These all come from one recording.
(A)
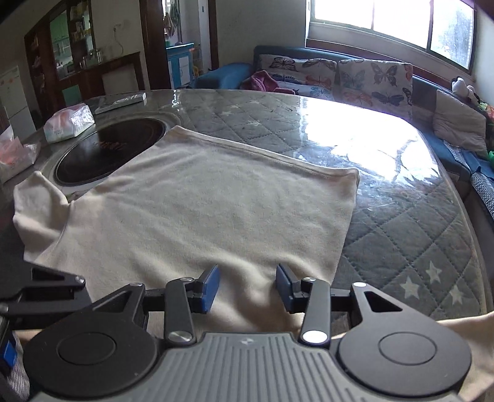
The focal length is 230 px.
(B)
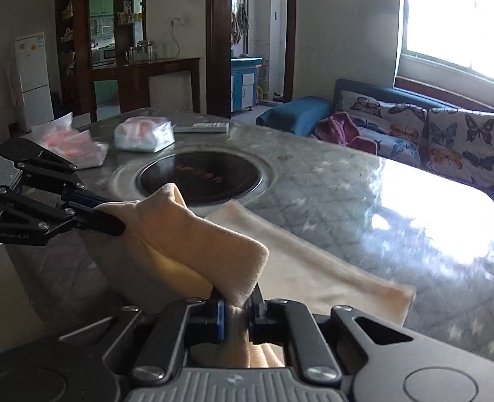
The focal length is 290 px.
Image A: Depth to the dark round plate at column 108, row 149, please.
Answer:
About 35.1 cm from the camera.
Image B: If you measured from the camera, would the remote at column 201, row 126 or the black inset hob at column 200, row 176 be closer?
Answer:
That's the black inset hob.
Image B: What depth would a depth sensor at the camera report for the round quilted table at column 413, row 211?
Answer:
45.8 cm or so.
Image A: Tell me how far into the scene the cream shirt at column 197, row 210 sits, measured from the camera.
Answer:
It's about 21.7 cm away.
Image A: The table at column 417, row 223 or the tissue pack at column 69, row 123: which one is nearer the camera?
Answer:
Should be the table.
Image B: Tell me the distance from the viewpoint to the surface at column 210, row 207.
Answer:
45.5 cm from the camera.
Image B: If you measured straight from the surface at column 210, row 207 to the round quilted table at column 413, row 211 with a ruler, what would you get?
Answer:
They're about 34.9 cm apart.
